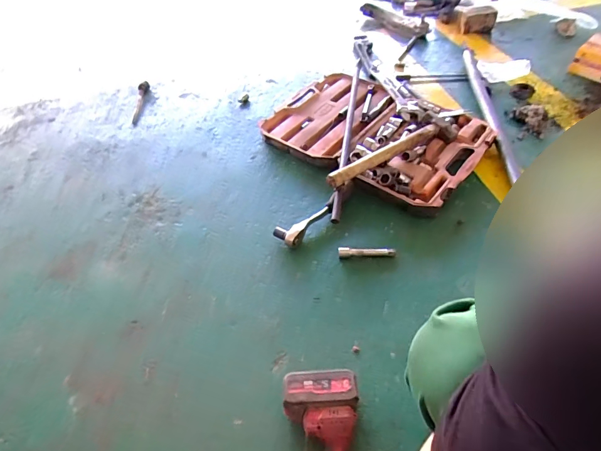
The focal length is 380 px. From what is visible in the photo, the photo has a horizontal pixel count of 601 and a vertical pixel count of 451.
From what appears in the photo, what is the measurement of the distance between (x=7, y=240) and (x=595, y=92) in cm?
169.9

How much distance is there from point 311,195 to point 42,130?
0.91 meters

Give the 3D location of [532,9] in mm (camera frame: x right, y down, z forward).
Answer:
(992, -923, 1611)

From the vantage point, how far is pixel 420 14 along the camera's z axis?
1561 millimetres

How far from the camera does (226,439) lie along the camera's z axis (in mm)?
615

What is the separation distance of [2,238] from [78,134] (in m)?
0.41

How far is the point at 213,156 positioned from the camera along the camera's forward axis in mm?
1080

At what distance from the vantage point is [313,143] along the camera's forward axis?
1059mm

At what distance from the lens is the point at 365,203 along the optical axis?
90.2 centimetres

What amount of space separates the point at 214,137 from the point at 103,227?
0.40 metres

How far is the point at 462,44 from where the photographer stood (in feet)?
4.79

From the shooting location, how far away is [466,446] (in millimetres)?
234

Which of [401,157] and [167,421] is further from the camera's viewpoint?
[401,157]

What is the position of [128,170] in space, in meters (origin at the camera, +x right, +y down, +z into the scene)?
(-0.484, -0.154, 1.060)

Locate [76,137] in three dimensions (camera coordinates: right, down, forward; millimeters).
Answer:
(-692, -273, 1168)

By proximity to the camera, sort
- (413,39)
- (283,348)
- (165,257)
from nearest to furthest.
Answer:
(283,348) < (165,257) < (413,39)

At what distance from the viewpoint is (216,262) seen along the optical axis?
0.84 metres

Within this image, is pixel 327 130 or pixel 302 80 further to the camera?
pixel 302 80

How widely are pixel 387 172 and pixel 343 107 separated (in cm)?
33.6

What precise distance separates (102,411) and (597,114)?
4.816 ft

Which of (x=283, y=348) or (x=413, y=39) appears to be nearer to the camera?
(x=283, y=348)

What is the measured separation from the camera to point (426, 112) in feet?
3.40

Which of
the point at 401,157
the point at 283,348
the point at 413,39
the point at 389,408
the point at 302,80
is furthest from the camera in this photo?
the point at 413,39
